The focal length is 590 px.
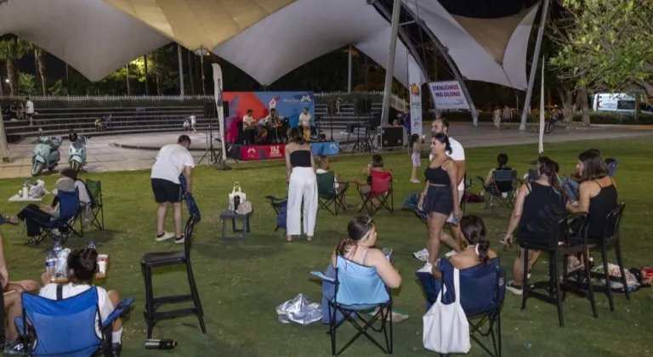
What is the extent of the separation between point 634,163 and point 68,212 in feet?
49.9

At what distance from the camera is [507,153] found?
20.1 meters

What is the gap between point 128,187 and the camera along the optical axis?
13.7 m

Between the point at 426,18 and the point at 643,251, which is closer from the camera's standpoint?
the point at 643,251

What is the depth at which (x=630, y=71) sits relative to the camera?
6.29m

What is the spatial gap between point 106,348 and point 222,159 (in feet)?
46.3

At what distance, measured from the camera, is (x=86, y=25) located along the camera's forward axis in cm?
2666

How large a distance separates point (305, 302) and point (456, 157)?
105 inches

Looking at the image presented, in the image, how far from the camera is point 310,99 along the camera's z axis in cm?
2317

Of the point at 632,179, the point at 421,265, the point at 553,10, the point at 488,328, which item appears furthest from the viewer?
the point at 553,10

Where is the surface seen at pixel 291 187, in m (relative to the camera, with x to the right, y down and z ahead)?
(-0.47, 0.12, 7.92)

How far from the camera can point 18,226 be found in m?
9.65

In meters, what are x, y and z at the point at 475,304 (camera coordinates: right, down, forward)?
(1.10, 0.93, 4.36)

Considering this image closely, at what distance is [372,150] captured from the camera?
21422 mm

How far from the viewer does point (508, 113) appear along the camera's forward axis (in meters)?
37.7

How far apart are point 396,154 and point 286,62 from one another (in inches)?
516

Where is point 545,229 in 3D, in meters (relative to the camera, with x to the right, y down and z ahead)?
(2.00, 0.47, 5.38)

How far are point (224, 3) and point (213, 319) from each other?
21328 millimetres

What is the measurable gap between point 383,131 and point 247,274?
14.6 m

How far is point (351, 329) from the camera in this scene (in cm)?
532

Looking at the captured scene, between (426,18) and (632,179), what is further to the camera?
(426,18)

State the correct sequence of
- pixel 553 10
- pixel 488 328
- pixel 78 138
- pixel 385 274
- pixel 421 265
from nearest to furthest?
pixel 385 274 < pixel 488 328 < pixel 421 265 < pixel 78 138 < pixel 553 10
